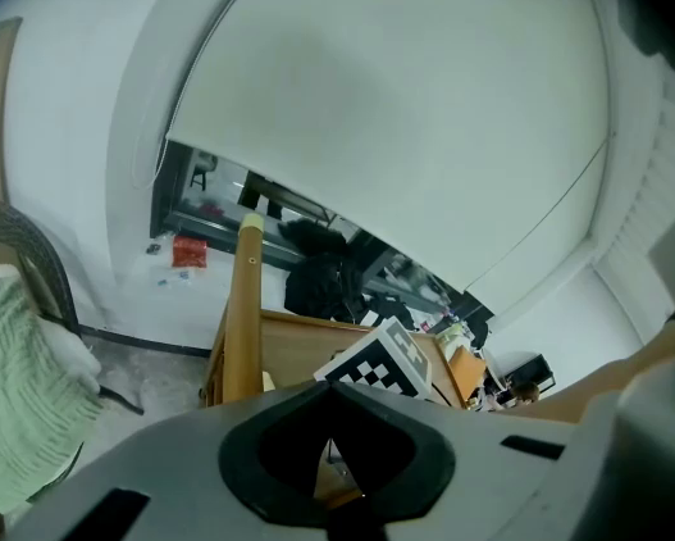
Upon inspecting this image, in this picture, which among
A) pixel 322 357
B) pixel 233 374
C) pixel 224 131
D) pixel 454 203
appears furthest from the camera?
pixel 454 203

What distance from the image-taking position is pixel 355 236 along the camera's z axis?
1.065 metres

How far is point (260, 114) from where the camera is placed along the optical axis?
0.375 meters

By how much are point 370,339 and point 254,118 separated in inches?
20.69

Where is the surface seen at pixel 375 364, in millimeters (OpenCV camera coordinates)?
(28, 67, 128)

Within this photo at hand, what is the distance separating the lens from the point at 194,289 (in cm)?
51.0

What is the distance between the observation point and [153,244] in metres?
0.492

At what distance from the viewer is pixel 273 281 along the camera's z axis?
74.7 cm

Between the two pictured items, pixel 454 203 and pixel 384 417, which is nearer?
pixel 384 417

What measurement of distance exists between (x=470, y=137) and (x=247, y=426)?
0.843 meters

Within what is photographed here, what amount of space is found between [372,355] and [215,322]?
53.6 cm

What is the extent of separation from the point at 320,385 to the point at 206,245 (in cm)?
75.2

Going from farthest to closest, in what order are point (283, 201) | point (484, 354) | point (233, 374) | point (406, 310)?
point (484, 354), point (283, 201), point (406, 310), point (233, 374)

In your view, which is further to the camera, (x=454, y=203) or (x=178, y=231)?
(x=454, y=203)

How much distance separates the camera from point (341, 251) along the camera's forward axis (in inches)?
40.03

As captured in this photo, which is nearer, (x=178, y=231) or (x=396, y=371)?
(x=396, y=371)

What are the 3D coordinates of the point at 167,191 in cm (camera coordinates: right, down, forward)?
(-55.5, -27.6, 49.1)

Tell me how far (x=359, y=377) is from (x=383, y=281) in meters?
1.226

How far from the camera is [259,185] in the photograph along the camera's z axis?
48.41 inches

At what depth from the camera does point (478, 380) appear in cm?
125.2

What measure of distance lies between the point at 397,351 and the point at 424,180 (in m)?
0.652

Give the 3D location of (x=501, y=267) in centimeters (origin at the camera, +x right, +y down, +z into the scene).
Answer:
(121.2, -4.8, 120.7)

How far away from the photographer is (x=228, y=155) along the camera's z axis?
1.357ft
